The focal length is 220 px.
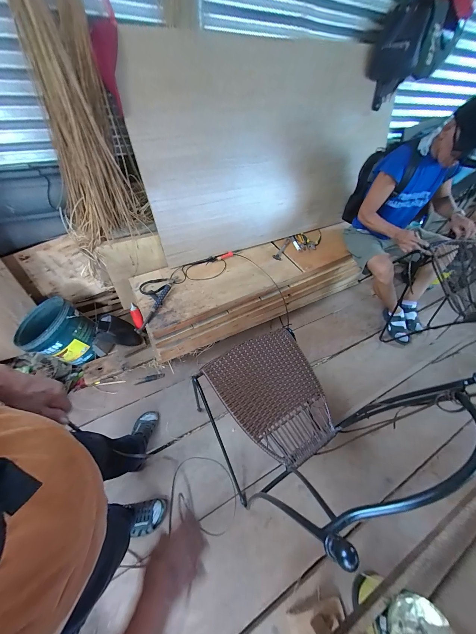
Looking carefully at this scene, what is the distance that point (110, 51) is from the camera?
32.56 inches

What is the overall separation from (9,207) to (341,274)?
194.3 cm

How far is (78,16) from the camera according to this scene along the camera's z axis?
0.746 meters

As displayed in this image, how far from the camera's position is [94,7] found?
80.5cm

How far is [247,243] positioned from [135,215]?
66.9 centimetres

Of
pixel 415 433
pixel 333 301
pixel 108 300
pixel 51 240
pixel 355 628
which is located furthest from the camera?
pixel 333 301

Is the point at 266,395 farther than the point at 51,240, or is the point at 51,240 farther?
the point at 51,240

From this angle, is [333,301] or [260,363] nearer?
[260,363]

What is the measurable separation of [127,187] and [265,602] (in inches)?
68.85

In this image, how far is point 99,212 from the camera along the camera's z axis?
3.550 ft

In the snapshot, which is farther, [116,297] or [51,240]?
[116,297]

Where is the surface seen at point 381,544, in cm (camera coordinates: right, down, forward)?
(55.9, 88.9, 86.9)

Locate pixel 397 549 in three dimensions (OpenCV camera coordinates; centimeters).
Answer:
(61.1, 88.9, 85.2)

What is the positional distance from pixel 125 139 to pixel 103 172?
18.4cm

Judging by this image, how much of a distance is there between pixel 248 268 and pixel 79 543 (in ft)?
4.125

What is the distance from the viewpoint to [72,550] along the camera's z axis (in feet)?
0.811

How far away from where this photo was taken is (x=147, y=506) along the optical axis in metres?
0.884

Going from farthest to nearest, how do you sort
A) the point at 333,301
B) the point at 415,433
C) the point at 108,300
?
the point at 333,301, the point at 108,300, the point at 415,433

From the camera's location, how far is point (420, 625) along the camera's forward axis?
0.591 metres

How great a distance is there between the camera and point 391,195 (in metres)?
1.283

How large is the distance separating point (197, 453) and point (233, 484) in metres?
0.199

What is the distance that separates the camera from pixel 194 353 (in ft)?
4.478

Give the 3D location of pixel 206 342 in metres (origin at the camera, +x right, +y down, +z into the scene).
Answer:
(-0.187, 0.152, 1.303)
